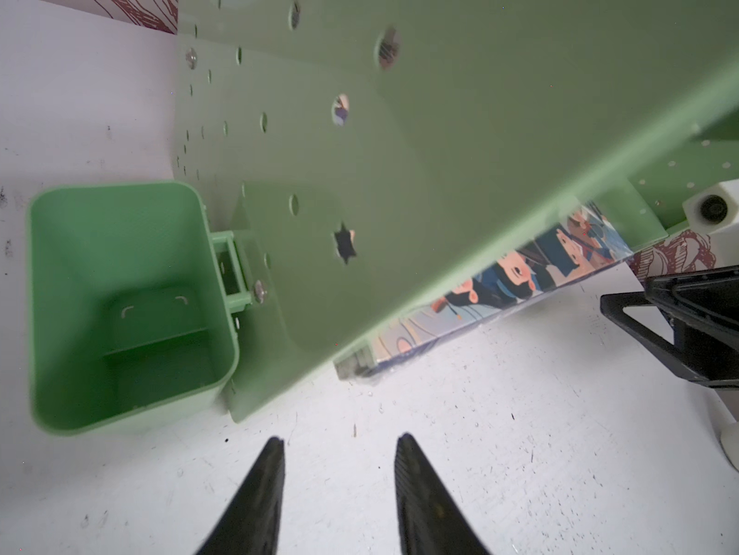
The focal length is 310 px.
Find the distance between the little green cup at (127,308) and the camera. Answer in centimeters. The little green cup at (127,308) has a depth from the camera of 18.6 cm.
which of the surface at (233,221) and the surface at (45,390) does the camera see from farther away Comparing the surface at (45,390) and the surface at (233,221), the more distant object is the surface at (233,221).
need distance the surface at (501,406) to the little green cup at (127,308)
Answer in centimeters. The direct distance between the surface at (501,406) and the little green cup at (127,308) works out to 33.2 cm.
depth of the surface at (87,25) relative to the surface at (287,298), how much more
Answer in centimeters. The difference in camera distance, the surface at (87,25) minus the surface at (287,298), is 17.4 cm.
